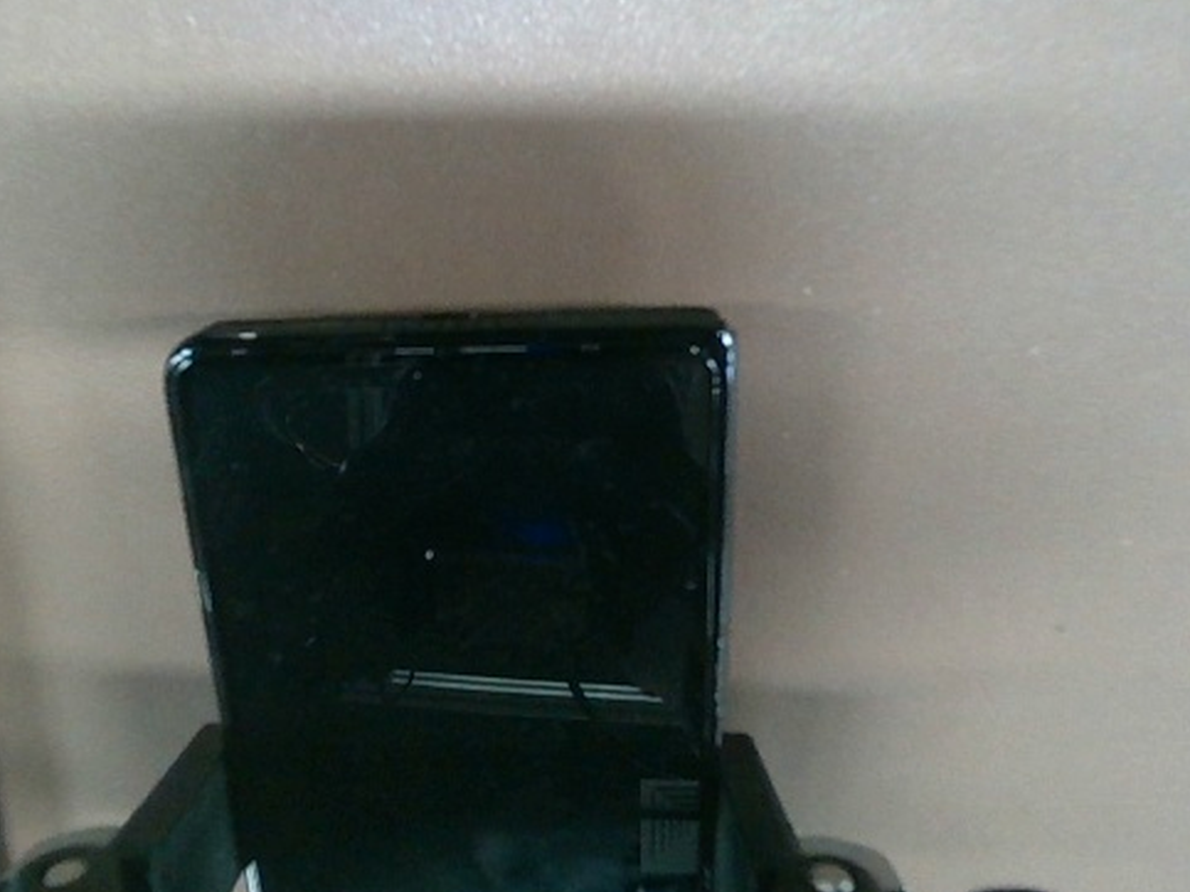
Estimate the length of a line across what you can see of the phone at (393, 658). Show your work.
Real size ≈ 7.1 cm
Edge pixels: (212, 660), (720, 656)
Apparent size = √((720 - 212)² + (660 - 656)²) = 508 px
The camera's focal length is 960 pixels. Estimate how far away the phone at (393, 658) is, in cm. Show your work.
Distance from the camera = focal length × real size / apparent size = 960 × 7.1 / 508 = 13.4 cm
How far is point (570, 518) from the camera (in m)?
0.125
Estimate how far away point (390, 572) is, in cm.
12.9
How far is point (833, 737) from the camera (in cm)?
14.9
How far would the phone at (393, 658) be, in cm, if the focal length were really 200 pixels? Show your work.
Distance from the camera = focal length × real size / apparent size = 200 × 7.1 / 508 = 2.8 cm
